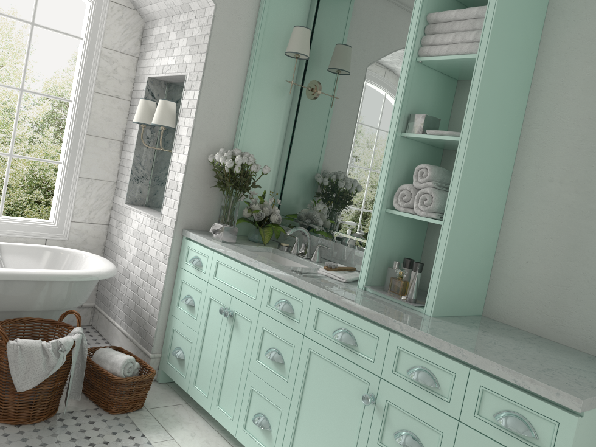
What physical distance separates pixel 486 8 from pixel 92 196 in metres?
3.50

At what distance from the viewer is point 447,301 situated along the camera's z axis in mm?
2635

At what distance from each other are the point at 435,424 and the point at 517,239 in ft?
3.51

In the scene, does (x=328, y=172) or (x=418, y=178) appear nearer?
(x=418, y=178)

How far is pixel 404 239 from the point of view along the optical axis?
305 centimetres

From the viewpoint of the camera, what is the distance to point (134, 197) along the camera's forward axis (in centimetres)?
460

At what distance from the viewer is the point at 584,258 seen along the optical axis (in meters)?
2.50

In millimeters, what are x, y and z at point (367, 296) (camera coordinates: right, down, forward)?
(351, 371, 2765)

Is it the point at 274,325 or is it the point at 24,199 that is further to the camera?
the point at 24,199

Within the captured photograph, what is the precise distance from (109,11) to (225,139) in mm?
1618

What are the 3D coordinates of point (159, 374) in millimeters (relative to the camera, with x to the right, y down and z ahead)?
(-1016, 1105, 3980)

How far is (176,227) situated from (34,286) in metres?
0.99

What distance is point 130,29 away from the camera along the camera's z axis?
4.57 meters

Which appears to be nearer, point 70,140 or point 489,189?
point 489,189

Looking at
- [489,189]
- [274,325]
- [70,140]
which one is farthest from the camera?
[70,140]

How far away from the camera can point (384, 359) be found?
7.93 ft

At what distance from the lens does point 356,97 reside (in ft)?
12.2

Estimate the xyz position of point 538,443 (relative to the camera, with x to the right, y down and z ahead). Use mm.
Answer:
(823, 752, 1884)

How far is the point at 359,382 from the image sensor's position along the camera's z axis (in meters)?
2.52

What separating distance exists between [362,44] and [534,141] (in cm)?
148

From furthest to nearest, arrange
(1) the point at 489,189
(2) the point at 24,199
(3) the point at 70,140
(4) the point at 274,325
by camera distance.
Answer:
(2) the point at 24,199, (3) the point at 70,140, (4) the point at 274,325, (1) the point at 489,189

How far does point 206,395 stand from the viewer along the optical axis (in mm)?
3477

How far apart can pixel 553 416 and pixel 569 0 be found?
78.1 inches
